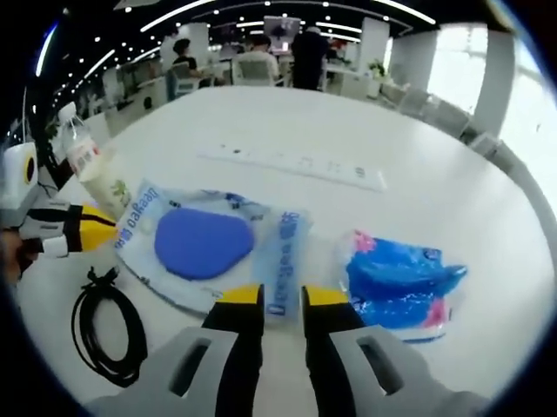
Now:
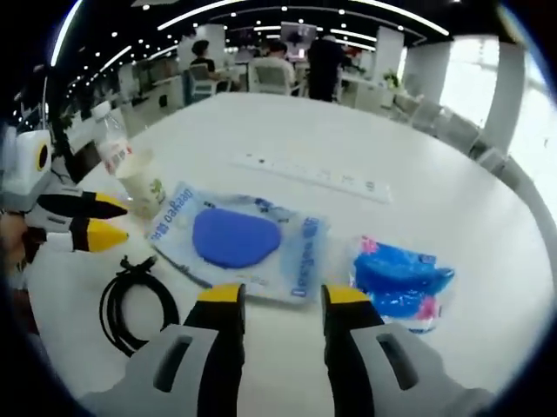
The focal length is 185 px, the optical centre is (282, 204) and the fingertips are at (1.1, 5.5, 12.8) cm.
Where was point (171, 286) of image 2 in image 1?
[135, 301]
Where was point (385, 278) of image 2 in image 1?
[386, 285]
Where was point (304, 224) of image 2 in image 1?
[281, 221]
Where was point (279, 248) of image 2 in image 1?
[252, 253]
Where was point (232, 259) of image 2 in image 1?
[198, 268]
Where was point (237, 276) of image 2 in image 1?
[202, 289]
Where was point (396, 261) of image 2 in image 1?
[397, 261]
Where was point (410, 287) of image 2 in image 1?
[415, 290]
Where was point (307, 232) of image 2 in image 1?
[285, 231]
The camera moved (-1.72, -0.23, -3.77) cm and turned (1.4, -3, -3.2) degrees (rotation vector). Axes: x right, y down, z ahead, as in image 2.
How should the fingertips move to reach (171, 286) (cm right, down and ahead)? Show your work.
Match in image 1: (135, 301)
Lens distortion: too large to triangulate
Depth by eye ≈ 16.0 cm
Right of the camera ≈ -12.1 cm
Down from the camera ≈ 8.9 cm
Offset = (right, down, depth) − fingertips = (-12.1, 8.9, 16.0) − (1.1, 5.5, 12.8) = (-13.2, 3.4, 3.2) cm
Between the fingers? no
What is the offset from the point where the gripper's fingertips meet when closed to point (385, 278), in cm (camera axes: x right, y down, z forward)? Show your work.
Match in image 1: (386, 285)
Lens distortion: significant, but it mostly cancels in the depth
With the camera's turn undone = (386, 285) rotated by (-1.4, 3, 3.2) degrees = (395, 299)
Shift in y = 299 − 278 = 21 px
Pixels from centre = 299 − 204 = 95 px
Depth = (focal length × move down − pixels from centre × move ahead) ÷ shift = (185 × (-0.23) − 95 × (-3.77)) ÷ 21 = (-42.55 − (-358.15)) ÷ 21 = 315.6 ÷ 21 = 15.0 cm
Right of the camera ≈ 10.0 cm
Down from the camera ≈ 7.2 cm
Offset = (right, down, depth) − fingertips = (10.0, 7.2, 15.0) − (1.1, 5.5, 12.8) = (8.9, 1.7, 2.2) cm
Between the fingers? no
